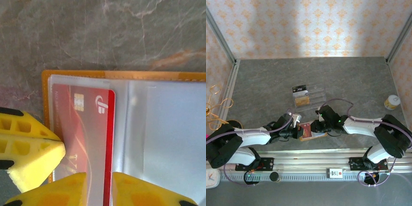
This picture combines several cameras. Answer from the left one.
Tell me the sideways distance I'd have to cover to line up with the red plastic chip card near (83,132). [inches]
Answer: Left by 0.4 inches
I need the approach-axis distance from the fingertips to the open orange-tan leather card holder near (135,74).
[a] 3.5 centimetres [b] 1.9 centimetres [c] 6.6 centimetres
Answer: [a]
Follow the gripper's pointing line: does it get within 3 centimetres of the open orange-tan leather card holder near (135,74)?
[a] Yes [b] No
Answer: [b]
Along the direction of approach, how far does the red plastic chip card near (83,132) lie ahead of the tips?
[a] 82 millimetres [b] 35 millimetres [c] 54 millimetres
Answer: [b]
